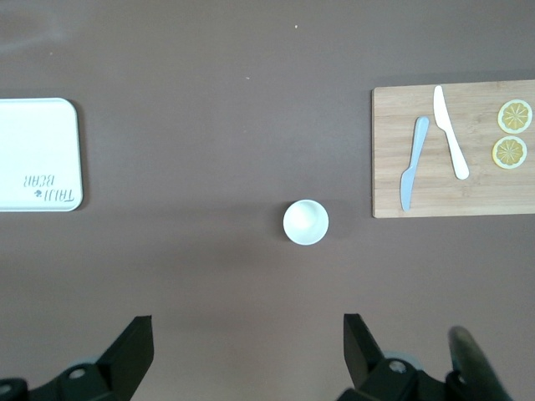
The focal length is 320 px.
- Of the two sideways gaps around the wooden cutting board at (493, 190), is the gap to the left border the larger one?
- Yes.
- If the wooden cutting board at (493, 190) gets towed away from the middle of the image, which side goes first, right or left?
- Right.
